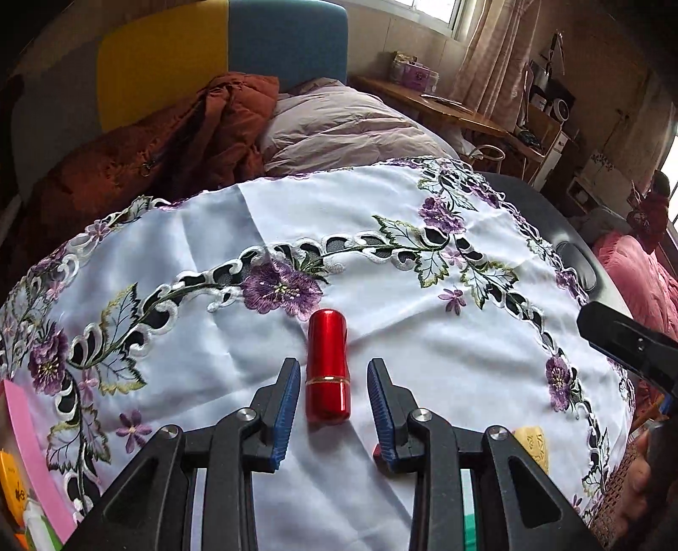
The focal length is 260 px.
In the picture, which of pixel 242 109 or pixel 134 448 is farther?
pixel 242 109

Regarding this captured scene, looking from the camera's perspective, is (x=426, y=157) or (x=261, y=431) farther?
(x=426, y=157)

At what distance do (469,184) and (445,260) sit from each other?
22.5 cm

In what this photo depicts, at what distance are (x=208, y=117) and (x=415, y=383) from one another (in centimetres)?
49.8

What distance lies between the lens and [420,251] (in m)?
0.246

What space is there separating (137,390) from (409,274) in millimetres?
234

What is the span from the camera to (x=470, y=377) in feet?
0.582

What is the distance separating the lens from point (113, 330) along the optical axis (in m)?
0.146

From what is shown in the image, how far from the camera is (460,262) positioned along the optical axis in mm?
249

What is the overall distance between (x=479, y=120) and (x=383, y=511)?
116.7 cm

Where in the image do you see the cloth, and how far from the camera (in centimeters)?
[423,339], 19.1 centimeters

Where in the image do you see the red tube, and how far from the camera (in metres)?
(327, 366), 0.146 metres

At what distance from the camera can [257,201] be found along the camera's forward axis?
9.57 inches

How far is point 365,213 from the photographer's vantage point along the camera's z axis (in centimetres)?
26.3

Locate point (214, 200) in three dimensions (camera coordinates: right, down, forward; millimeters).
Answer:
(-125, -101, 242)

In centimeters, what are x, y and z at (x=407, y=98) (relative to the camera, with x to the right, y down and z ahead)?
(25.0, -66.3, 66.3)

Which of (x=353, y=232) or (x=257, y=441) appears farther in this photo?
(x=353, y=232)

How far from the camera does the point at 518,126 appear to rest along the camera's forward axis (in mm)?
1017

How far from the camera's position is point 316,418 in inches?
5.26
